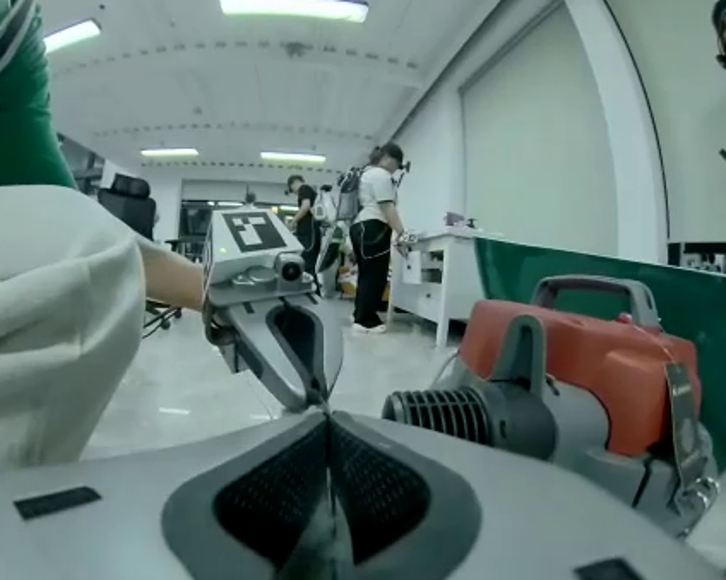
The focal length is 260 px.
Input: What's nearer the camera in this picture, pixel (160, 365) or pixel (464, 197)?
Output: pixel (160, 365)
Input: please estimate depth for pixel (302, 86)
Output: roughly 2.84 meters
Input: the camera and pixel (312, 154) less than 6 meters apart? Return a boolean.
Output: true
